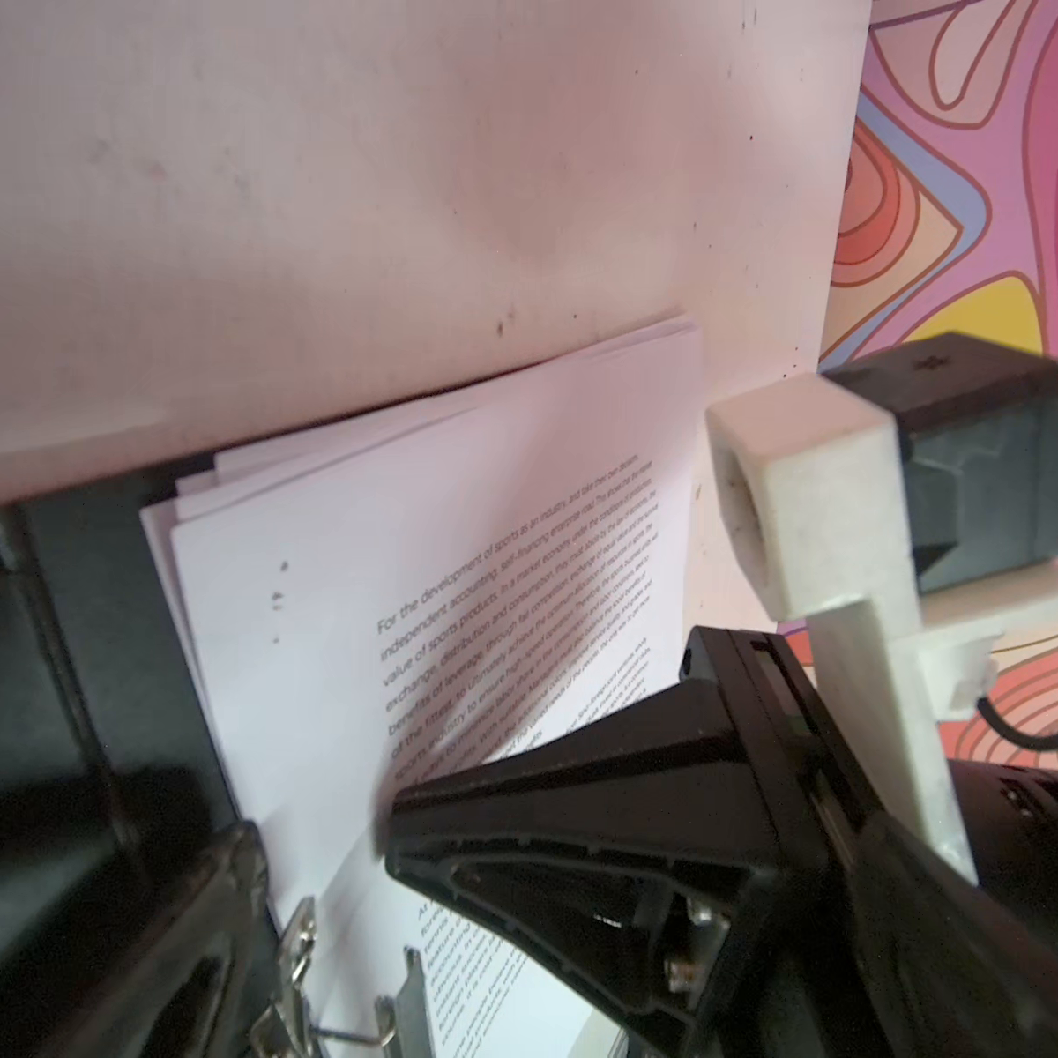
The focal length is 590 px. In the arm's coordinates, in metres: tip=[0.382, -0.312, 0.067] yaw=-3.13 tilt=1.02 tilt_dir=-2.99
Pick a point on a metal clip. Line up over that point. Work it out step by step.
Metal clip: pixel (286, 1019)
Spot straight below the gripper: (322, 739)
Error right in the image: about -0.019 m
Error up in the image: about -0.056 m
Image right, in the arm's axes = (cos(yaw), sin(yaw)) = (cos(-3.13), sin(-3.13)) = (-1.000, -0.012)
Image up, in the arm's axes = (-sin(yaw), cos(yaw)) = (0.012, -1.000)
Move = error right * image right + error up * image up = -0.019 * (-1.000, -0.012) + (-0.056) * (0.012, -1.000) = (0.018, 0.056) m
Goal = tip + move = (0.382, -0.312) + (0.018, 0.056) = (0.400, -0.256) m
Length of the move = sqrt(0.018^2 + 0.056^2) = 0.059 m
Lined up before the move (within 0.02 m)? 0.059 >= 0.02, so no
